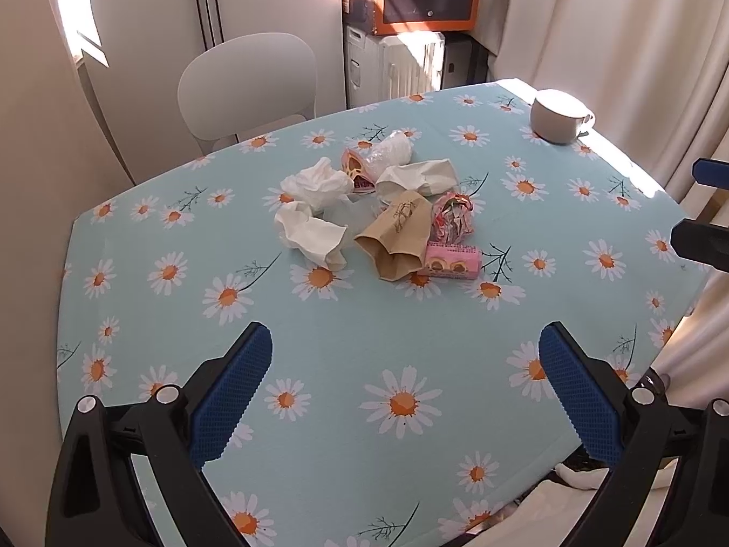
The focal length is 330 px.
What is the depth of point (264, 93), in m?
0.798
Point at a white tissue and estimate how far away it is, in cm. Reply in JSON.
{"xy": [316, 237], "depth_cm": 32.4}
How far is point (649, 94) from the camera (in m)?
0.654
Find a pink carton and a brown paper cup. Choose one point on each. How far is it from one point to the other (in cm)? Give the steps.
Pink carton: pixel (445, 259), depth ≈ 33.0 cm
Brown paper cup: pixel (394, 240), depth ≈ 32.5 cm
Offset in the image plane ≈ 5.5 cm
Depth offset = 33.0 − 32.5 = 0.5 cm
Total distance = √(offset in the image plane² + depth offset²) = √(5.5² + 0.5²) = 5.5 cm
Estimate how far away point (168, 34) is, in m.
0.763
